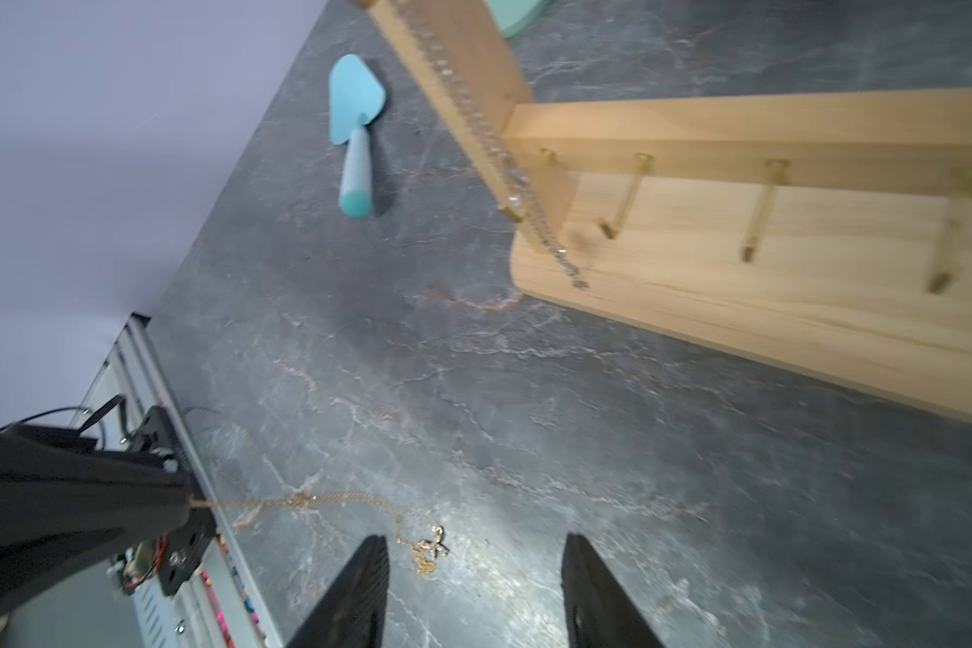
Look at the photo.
the hook near (612, 228) L-R distance from jaws: right 77 mm
the pale wooden stand near (810, 236) L-R distance from jaws: right 147 mm
tool tip to the hook near (612, 228) along axis: 158 mm
fingertip advance needed to reach the pale wooden stand near (810, 236): 110 mm
